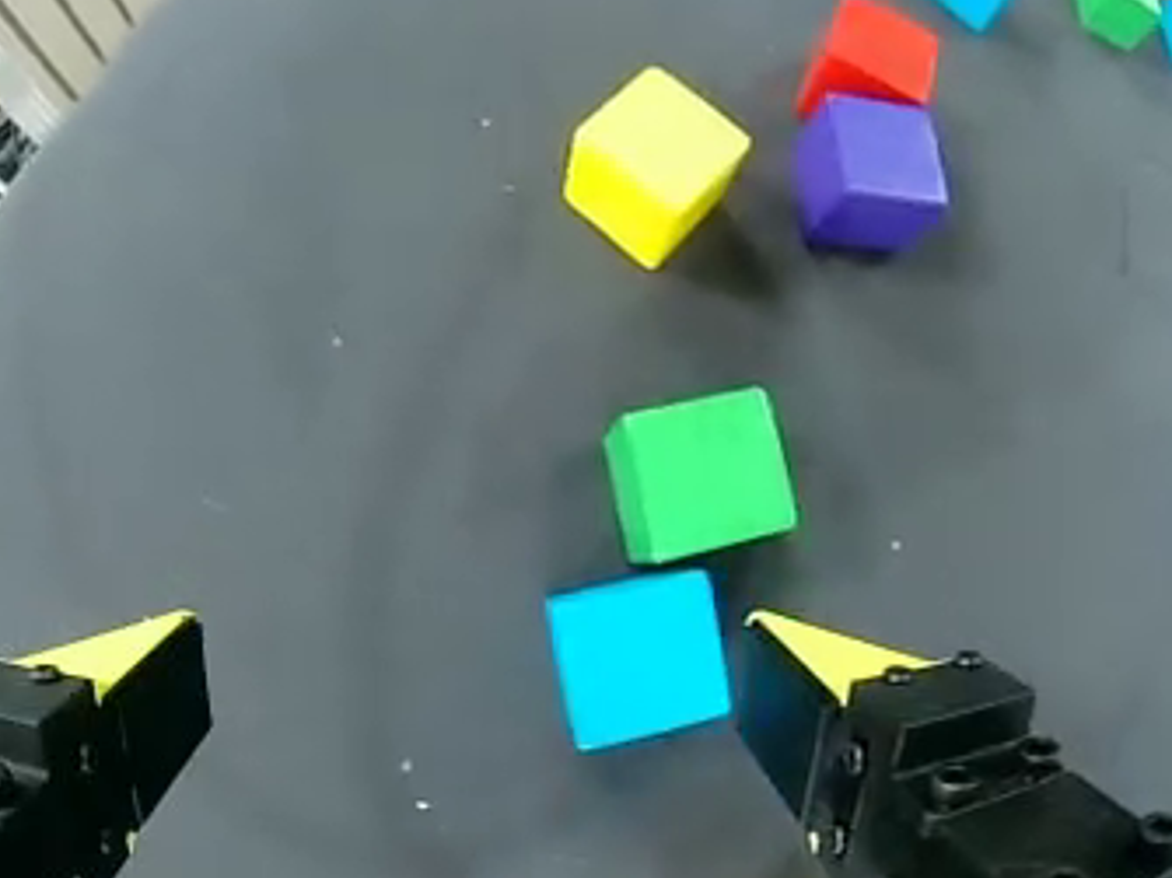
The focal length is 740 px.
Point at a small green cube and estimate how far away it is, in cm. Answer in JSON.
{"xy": [704, 470], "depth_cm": 13.8}
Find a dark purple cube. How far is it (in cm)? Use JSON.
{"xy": [869, 173], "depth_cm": 15.6}
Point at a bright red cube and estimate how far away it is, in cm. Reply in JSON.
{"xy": [869, 54], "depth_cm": 16.6}
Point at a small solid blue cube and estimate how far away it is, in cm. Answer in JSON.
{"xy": [641, 659], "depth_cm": 12.8}
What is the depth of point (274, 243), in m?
0.19
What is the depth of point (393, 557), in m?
0.16
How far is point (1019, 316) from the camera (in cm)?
17.8
